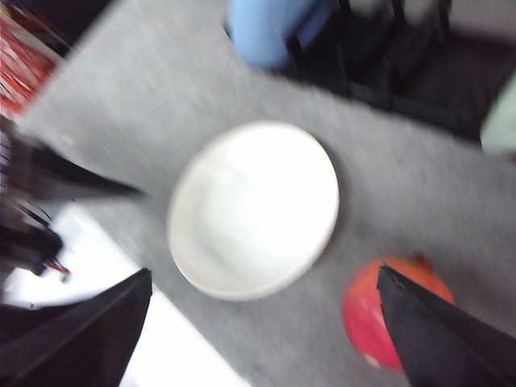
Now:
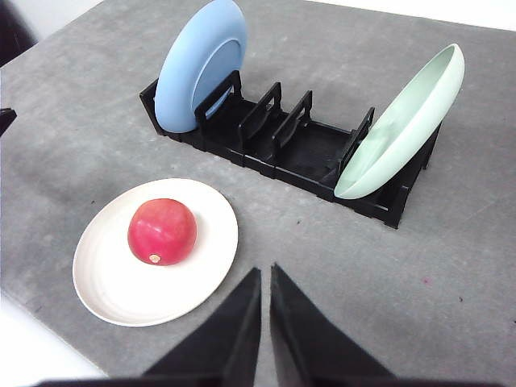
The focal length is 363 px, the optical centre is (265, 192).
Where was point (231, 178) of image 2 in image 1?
[334, 117]
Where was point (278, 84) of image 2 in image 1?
out of view
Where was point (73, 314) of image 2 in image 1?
[173, 274]
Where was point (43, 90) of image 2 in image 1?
[139, 28]
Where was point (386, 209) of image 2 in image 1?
out of view
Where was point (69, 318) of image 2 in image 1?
[170, 278]
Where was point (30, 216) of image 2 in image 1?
[134, 169]
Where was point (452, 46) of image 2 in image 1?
out of view
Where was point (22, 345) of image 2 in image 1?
hidden
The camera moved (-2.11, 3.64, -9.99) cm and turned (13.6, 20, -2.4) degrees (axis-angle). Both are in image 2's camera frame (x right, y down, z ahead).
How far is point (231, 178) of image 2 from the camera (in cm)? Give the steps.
Same point in image 1: (334, 117)
Lens distortion: small
With the camera's turn undone = (334, 117) rotated by (-13.6, -20, 2.4) degrees = (207, 205)
Disparity in y = 205 - 178 = 27 px
Pixels from centre = 205 - 192 = 13 px
Depth = (focal length * move down - pixels from centre * move ahead) / disparity = (363 * 3.64 - 13 * (-9.99)) / 27 = (1321.32 - (-129.87)) / 27 = 1451.19 / 27 = 53.7 cm
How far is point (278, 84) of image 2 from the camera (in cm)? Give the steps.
Same point in image 1: out of view, so can't triangulate
Estimated depth ≈ 54.1 cm
